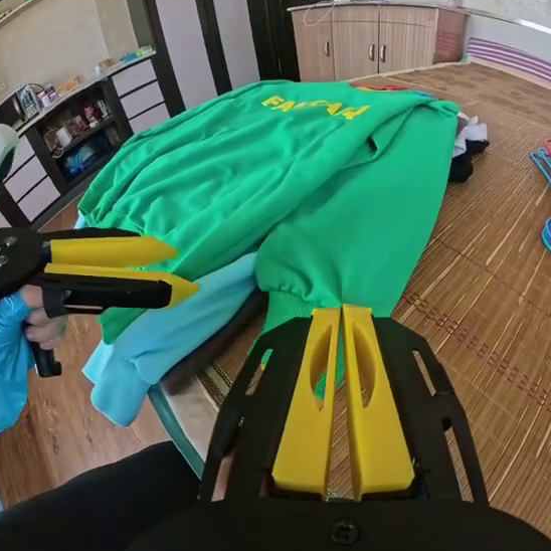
Are the camera and the point at (190, 82) separated by more than 400 cm?
[1] Yes [2] No

2

So how far is the point at (450, 112) from the point at (167, 128)?
[1] 111 cm [2] 70 cm

2

Which is nearer to us in this shot, the point at (277, 290) or the point at (329, 177)?
[1] the point at (329, 177) [2] the point at (277, 290)

2

Tell me the distance between the camera and the point at (167, 128).
[1] 146 cm [2] 595 cm [3] 72 cm [4] 295 cm

3

